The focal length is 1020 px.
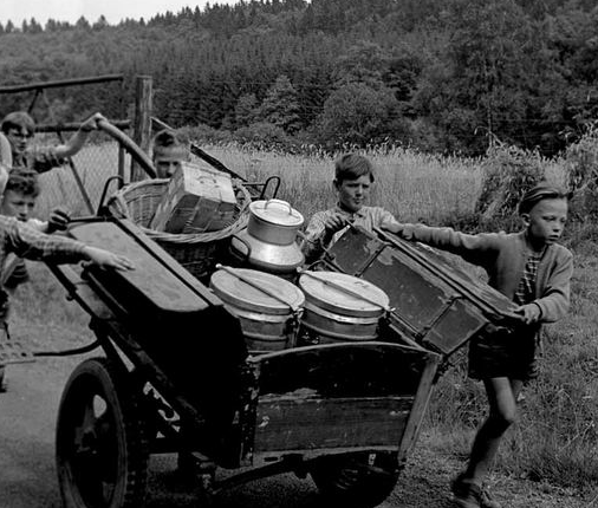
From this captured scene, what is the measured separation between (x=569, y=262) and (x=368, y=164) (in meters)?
1.16

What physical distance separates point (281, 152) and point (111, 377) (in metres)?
5.49

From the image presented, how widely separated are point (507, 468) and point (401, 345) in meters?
2.01

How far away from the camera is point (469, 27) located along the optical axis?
25.1m

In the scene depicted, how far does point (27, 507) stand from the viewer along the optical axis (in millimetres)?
4691

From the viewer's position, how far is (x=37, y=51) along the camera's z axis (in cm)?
1023

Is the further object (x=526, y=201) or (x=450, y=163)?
(x=450, y=163)

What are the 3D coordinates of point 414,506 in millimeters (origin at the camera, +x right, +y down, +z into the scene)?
(566, 1239, 5053)

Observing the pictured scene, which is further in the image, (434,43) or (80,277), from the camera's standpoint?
(434,43)

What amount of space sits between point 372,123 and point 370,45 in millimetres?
1206

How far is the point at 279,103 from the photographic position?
923 cm

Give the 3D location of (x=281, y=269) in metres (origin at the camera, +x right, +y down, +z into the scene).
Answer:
(-0.08, 0.07, 4.75)

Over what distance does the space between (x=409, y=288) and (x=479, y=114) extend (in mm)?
17119

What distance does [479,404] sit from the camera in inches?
270

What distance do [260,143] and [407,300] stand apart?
513 centimetres

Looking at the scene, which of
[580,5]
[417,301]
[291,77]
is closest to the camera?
[417,301]

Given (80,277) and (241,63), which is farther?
(241,63)

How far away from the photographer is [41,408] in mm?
6223

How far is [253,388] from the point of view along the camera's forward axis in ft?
12.3

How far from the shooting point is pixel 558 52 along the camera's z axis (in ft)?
108

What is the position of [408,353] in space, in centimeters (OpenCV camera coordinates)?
(44, 40, 412)

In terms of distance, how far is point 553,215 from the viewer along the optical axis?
471 cm

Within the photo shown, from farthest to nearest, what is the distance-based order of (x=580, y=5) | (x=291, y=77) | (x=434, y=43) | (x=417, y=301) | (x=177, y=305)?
(x=580, y=5), (x=434, y=43), (x=291, y=77), (x=417, y=301), (x=177, y=305)
